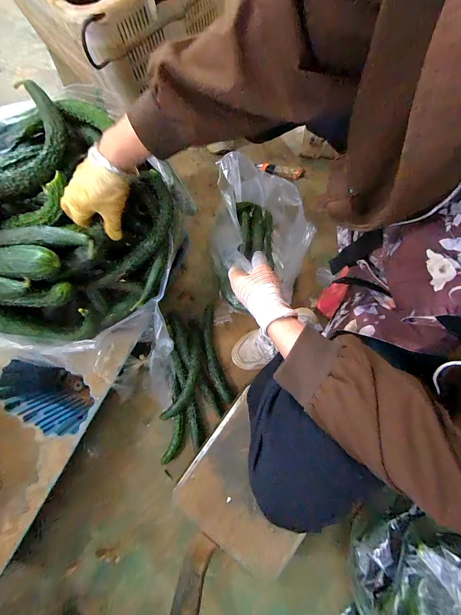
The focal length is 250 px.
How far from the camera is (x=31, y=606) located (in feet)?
2.13

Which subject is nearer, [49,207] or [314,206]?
[49,207]

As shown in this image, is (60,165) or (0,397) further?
(0,397)

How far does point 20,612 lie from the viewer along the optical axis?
2.103 ft

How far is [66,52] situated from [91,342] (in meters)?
0.88

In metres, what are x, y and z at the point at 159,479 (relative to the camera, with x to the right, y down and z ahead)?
(-0.192, 0.469, 0.716)

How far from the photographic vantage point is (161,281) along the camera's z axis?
0.49 m

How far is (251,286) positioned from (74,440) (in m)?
0.55

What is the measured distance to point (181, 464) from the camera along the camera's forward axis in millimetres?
686

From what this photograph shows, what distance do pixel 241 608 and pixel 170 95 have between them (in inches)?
46.12

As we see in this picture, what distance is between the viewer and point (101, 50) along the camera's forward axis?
57.4 cm

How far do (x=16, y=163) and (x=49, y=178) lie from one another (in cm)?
8.6

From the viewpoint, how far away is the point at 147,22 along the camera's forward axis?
23.15 inches

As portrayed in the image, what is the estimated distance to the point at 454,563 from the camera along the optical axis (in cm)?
44.5

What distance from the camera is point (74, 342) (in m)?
0.44

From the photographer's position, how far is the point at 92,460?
721 millimetres

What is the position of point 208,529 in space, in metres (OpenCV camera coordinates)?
(-0.049, 0.512, 0.607)

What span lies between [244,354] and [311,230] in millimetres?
360

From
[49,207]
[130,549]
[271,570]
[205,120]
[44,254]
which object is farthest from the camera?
[130,549]

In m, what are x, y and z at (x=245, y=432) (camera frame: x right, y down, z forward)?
(0.038, 0.293, 0.607)

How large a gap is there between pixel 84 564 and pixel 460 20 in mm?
1087

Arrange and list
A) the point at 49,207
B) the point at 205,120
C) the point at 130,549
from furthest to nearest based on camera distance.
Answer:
the point at 130,549, the point at 49,207, the point at 205,120

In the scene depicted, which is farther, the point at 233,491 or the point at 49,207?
the point at 233,491
